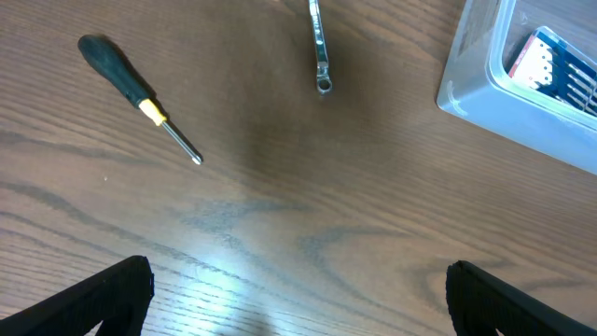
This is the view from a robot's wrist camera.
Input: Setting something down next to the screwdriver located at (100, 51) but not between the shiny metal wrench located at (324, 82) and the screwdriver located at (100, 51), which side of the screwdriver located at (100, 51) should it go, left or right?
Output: left
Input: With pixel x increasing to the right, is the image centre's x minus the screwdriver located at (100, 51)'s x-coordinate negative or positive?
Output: positive
